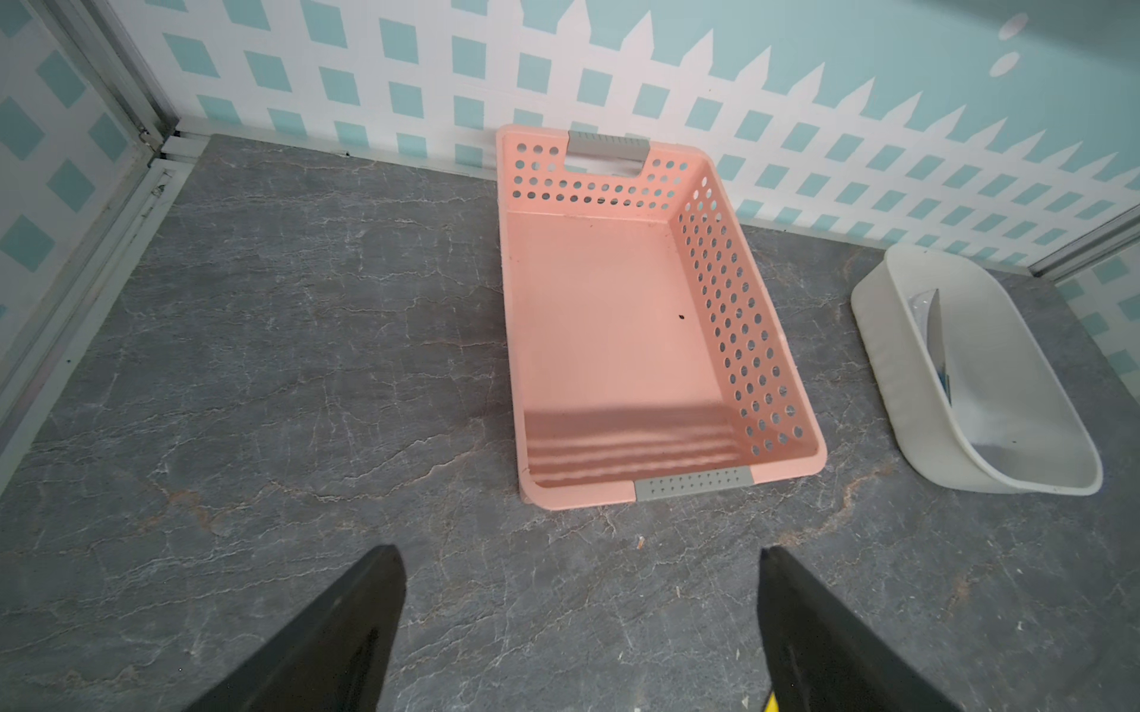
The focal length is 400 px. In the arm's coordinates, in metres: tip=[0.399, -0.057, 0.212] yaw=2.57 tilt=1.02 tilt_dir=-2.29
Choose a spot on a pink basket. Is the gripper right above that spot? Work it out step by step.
Pink basket: at (716, 277)
Where the gripper would land: (502, 589)
Offset right in the image ≈ 0.177 m
Offset up in the image ≈ 0.239 m
Image right, in the arm's axes = (cos(yaw), sin(yaw)) = (cos(2.57), sin(2.57)) = (-0.841, 0.541)
Image up, in the arm's axes = (-sin(yaw), cos(yaw)) = (-0.541, -0.841)
Move = offset right × image right + offset up × image up = 0.177 × (-0.841, 0.541) + 0.239 × (-0.541, -0.841) = (-0.278, -0.105) m
New position = tip + move = (0.399, -0.057) + (-0.278, -0.105) = (0.121, -0.162) m
Distance to move = √((-0.278)² + (-0.105)²) = 0.297 m
Lined up (within 0.02 m)? 0.297 ≥ 0.02, so no
